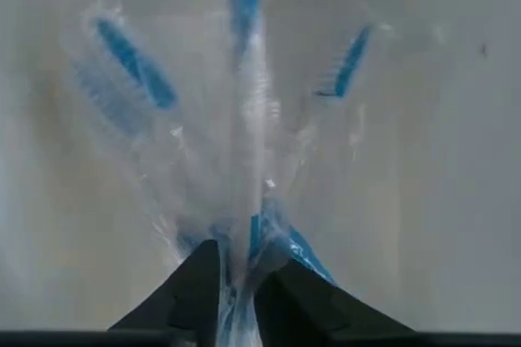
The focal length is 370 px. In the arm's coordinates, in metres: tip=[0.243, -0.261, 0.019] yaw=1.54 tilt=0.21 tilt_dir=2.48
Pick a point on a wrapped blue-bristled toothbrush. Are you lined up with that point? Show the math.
Wrapped blue-bristled toothbrush: at (240, 223)
Where the gripper would land: (240, 249)
Error right in the picture ≈ 0.002 m
Error up in the picture ≈ 0.006 m
Picture right, in the arm's axes = (cos(yaw), sin(yaw)) = (cos(1.54), sin(1.54)) = (0.031, 1.000)
Picture up, in the arm's axes = (-sin(yaw), cos(yaw)) = (-1.000, 0.031)
Move = error right × picture right + error up × picture up = 0.002 × (0.031, 1.000) + 0.006 × (-1.000, 0.031) = (-0.006, 0.002) m
Goal = tip + move = (0.243, -0.261) + (-0.006, 0.002) = (0.237, -0.259) m
Length of the move = √((-0.006)² + 0.002²) = 0.006 m
Lined up (within 0.02 m)? 0.006 < 0.02, so yes
